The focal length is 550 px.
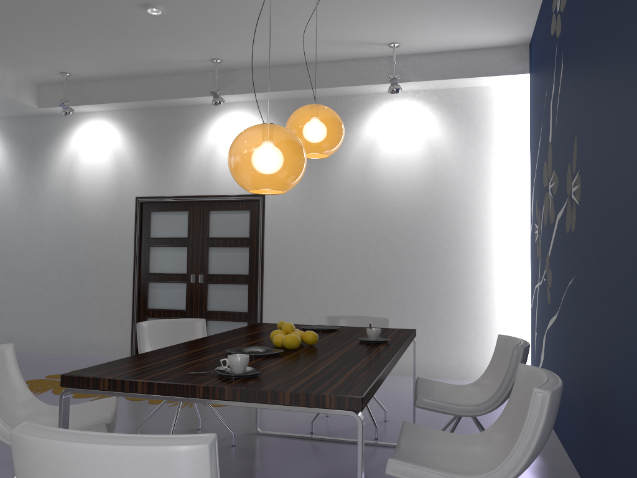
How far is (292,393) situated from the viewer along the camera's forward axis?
70.9 inches

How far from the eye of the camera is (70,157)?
7.37 metres

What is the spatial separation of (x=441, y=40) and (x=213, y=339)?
404 cm

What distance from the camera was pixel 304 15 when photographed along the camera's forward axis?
5083 millimetres

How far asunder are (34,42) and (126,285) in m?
2.99

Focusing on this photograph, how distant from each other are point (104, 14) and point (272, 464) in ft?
13.9

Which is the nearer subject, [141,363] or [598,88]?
[141,363]

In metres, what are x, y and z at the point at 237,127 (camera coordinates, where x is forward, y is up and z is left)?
(6.77, 1.36, 1.00)

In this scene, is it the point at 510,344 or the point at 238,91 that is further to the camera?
the point at 238,91

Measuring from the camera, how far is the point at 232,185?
22.1 feet

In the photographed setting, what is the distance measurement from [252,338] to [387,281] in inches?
129

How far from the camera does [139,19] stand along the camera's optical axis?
5.21 metres

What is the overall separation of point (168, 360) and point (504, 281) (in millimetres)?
4396

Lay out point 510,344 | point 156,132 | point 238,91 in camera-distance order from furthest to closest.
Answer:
point 156,132 → point 238,91 → point 510,344

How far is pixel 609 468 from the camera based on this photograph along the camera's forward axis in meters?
2.56

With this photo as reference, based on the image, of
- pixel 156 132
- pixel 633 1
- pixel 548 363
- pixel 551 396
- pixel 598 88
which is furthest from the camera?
pixel 156 132

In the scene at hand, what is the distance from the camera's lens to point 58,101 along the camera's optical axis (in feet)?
23.3

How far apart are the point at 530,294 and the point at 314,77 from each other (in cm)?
334

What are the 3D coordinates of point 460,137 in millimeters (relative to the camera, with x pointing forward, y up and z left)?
(6086, 1115, -1568)

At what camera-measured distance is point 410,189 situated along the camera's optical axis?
6.20 meters

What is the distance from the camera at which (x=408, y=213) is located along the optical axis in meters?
6.19

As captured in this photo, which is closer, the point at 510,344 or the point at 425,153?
the point at 510,344

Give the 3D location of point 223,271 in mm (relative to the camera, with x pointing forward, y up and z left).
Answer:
(6757, -392, 1162)
